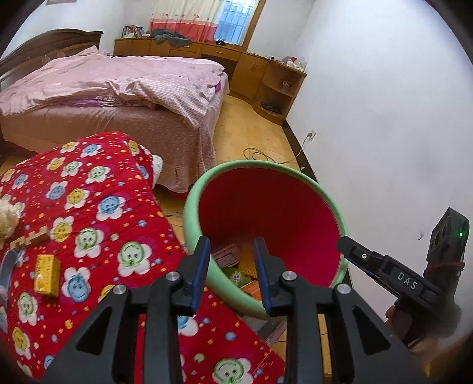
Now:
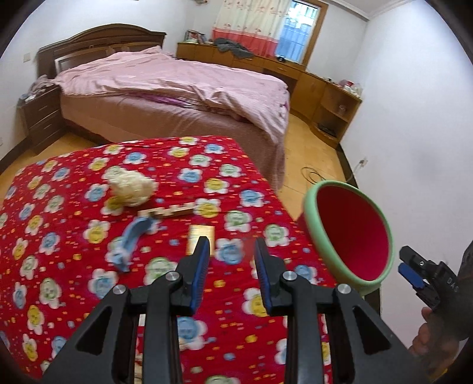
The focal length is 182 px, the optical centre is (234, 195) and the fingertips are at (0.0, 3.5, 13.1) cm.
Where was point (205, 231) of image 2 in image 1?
[47, 261]
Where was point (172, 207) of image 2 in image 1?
[30, 234]
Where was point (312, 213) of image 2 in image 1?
[188, 217]
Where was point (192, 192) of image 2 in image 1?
[53, 211]
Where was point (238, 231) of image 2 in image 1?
[87, 256]
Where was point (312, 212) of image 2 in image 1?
[189, 216]
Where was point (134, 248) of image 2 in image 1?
[9, 283]
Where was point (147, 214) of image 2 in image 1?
[15, 245]
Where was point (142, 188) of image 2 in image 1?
[7, 219]
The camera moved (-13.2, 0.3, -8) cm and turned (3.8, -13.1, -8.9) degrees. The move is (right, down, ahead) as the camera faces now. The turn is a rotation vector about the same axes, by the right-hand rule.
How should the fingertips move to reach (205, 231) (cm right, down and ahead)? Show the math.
In image 1: (47, 261)
Lens distortion: too large to triangulate
Depth by eye ≈ 21.1 cm
Right of the camera = (x − centre x) × depth / focal length = (205 − 234) × 21.1 / 182 = -3.4 cm
Down from the camera = (y − centre y) × depth / focal length = (231 − 195) × 21.1 / 182 = 4.2 cm
Offset = (right, down, depth) − fingertips = (-3.4, 4.2, 21.1) − (0.0, 3.5, 13.1) = (-3.4, 0.7, 8.0) cm
Would closing now pinch that exact spot? no
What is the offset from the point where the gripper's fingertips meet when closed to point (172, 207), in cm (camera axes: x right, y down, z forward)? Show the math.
In image 1: (30, 234)
Lens distortion: too large to triangulate
Depth by eye ≈ 23.1 cm
Right of the camera ≈ -8.2 cm
Down from the camera ≈ 1.6 cm
Offset = (right, down, depth) − fingertips = (-8.2, 1.6, 23.1) − (0.0, 3.5, 13.1) = (-8.2, -1.9, 10.0) cm
Would closing now pinch that exact spot? no
